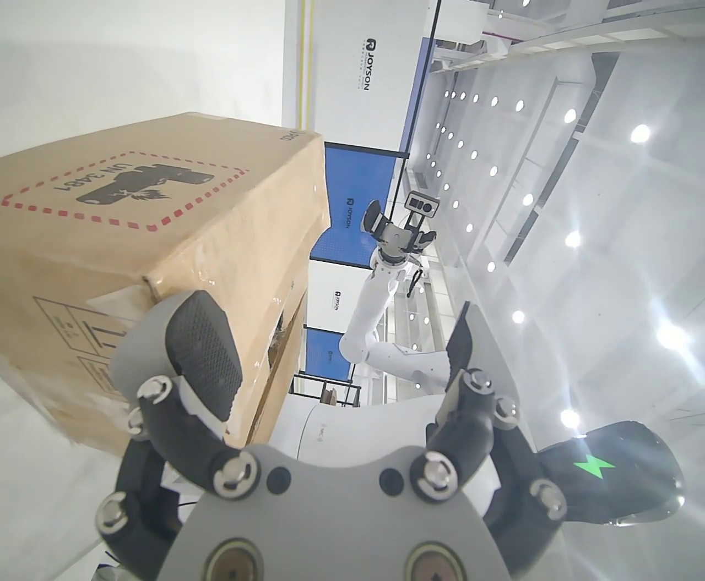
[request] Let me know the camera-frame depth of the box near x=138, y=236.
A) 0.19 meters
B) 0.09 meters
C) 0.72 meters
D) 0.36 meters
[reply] B)
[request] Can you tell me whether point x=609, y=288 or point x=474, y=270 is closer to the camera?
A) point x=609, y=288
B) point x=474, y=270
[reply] A)
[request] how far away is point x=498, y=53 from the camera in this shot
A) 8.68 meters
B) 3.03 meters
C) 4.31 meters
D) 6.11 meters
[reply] C)
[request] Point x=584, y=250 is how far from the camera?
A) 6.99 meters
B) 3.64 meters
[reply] B)
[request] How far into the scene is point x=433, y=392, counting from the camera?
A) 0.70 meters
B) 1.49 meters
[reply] A)
